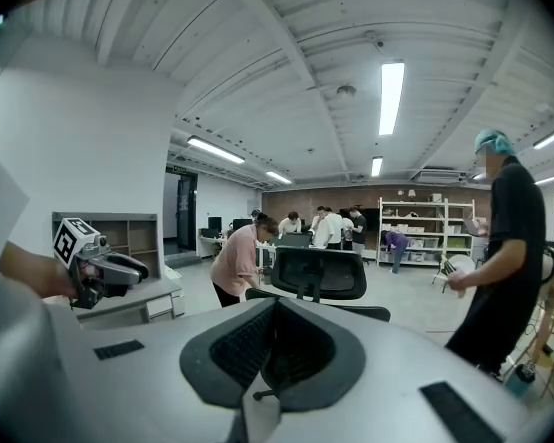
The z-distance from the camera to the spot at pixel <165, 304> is 0.971 metres.
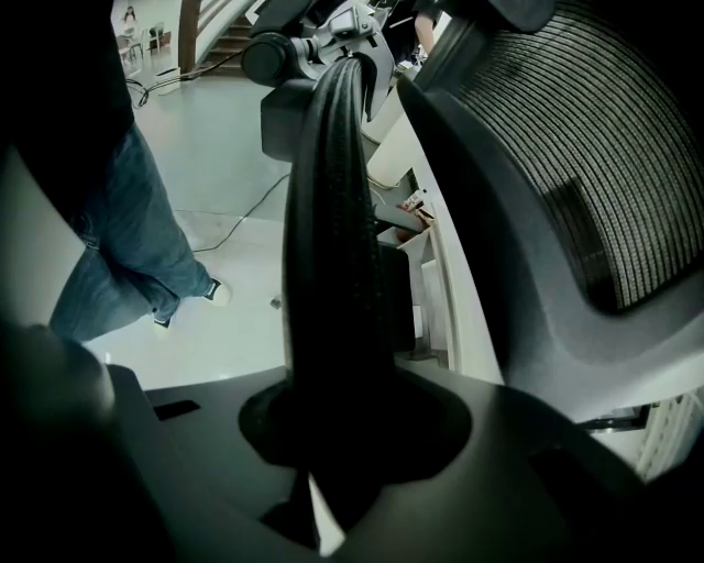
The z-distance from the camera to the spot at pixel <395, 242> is 1.116 metres.
